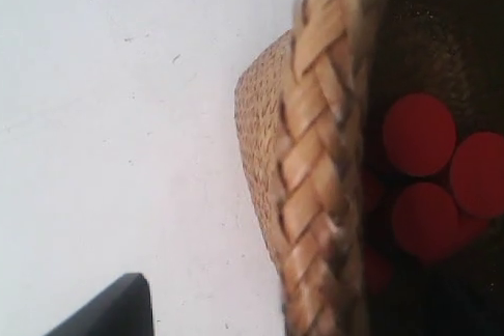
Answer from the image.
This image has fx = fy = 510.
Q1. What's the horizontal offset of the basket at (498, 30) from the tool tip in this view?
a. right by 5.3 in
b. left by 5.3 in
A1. a. right by 5.3 in

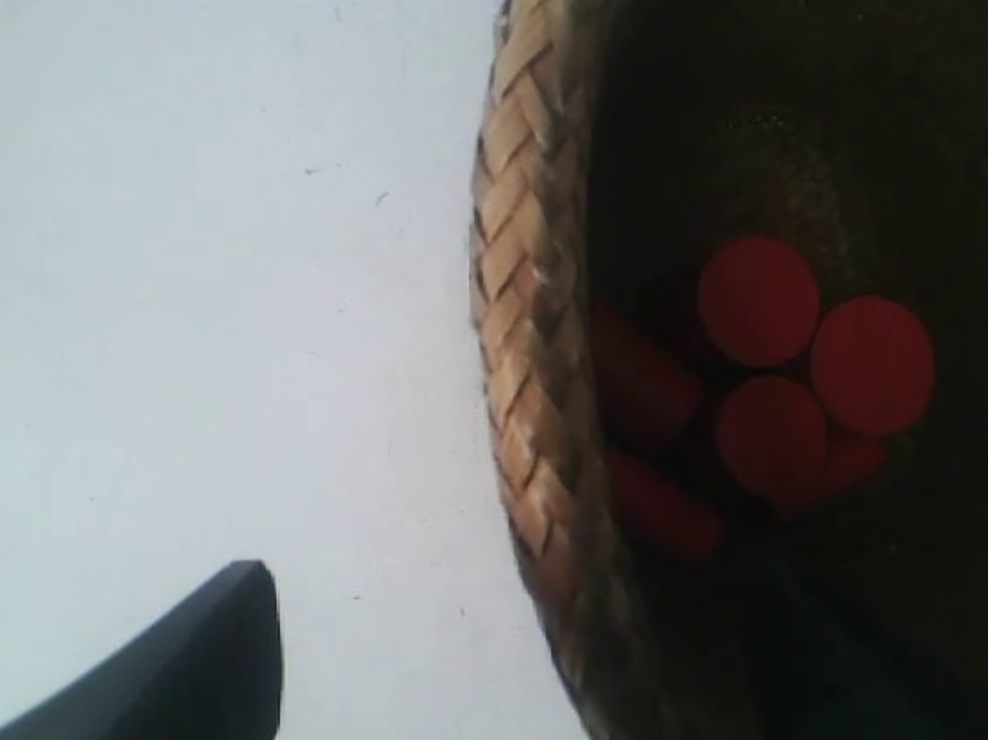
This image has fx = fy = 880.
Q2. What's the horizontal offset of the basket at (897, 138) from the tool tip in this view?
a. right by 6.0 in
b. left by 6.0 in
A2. a. right by 6.0 in

